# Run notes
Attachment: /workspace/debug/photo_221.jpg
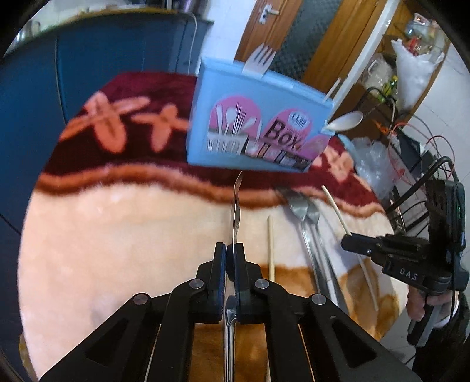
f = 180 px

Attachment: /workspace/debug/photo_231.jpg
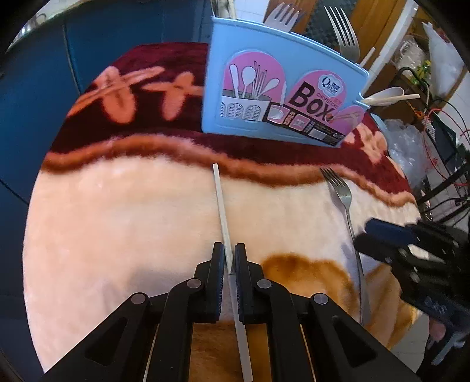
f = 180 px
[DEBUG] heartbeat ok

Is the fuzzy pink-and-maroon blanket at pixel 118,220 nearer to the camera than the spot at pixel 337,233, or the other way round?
fuzzy pink-and-maroon blanket at pixel 118,220

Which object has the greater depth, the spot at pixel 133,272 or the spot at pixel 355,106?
spot at pixel 355,106

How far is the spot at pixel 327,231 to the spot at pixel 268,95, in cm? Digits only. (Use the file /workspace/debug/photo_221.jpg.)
17.1

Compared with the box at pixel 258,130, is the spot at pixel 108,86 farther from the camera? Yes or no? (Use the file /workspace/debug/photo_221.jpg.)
Yes.

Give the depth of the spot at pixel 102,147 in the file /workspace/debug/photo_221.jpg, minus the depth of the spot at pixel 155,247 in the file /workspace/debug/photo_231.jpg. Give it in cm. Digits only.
5.8

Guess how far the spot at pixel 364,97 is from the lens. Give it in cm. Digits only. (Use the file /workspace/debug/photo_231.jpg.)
15.2

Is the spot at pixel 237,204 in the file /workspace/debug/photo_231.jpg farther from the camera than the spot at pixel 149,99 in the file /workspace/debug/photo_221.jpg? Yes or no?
No.

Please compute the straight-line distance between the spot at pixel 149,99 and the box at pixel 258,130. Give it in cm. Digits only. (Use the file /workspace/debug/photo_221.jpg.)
21.2

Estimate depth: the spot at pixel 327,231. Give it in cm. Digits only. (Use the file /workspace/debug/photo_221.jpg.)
20.3

